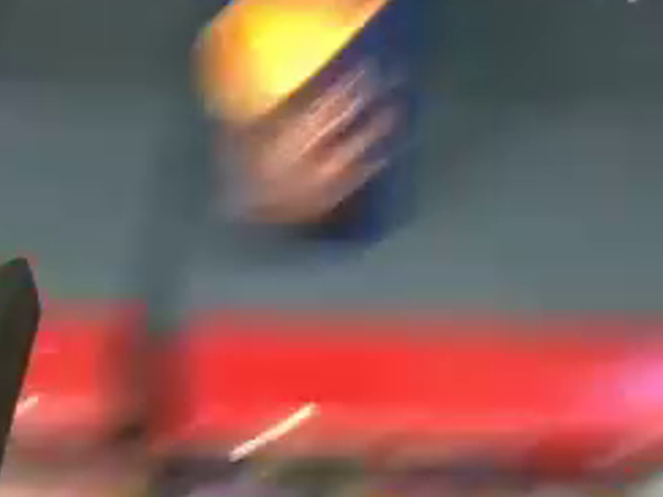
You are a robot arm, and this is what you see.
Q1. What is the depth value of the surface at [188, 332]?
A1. 0.296 metres.

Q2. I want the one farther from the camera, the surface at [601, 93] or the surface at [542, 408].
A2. The surface at [601, 93].

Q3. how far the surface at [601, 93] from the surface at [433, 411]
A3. 0.194 metres.

